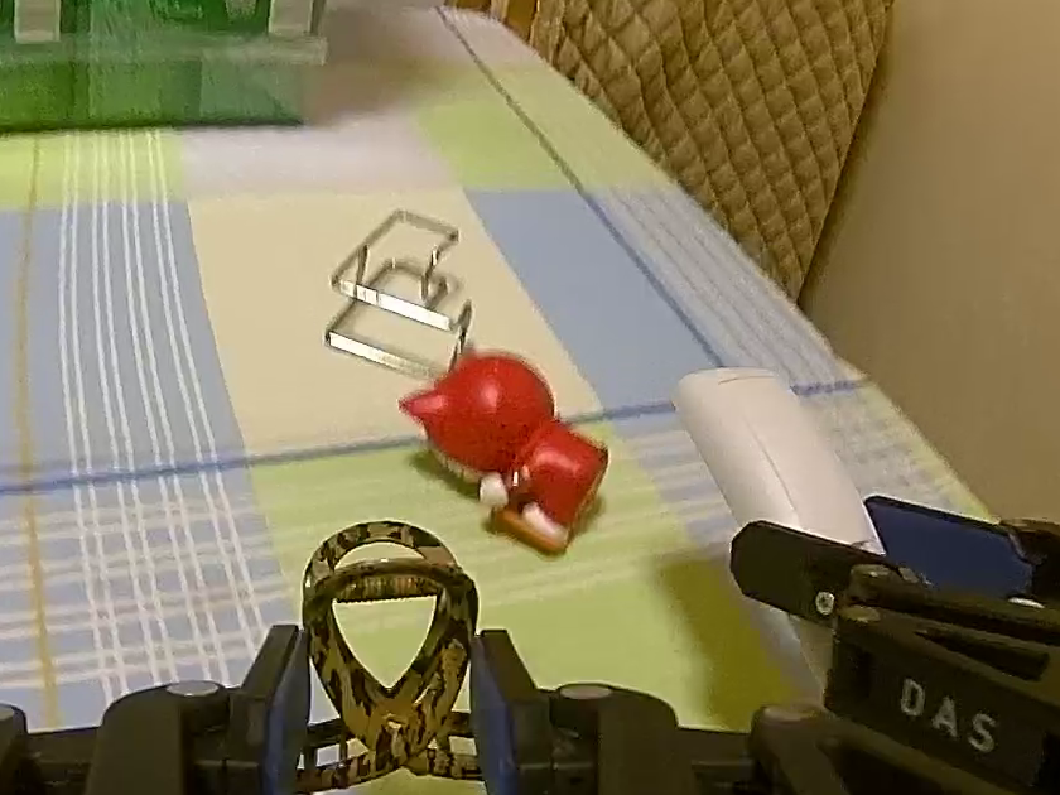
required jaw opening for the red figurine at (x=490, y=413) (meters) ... 0.037
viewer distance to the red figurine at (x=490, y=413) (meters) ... 0.311
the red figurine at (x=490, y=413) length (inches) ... 2.6
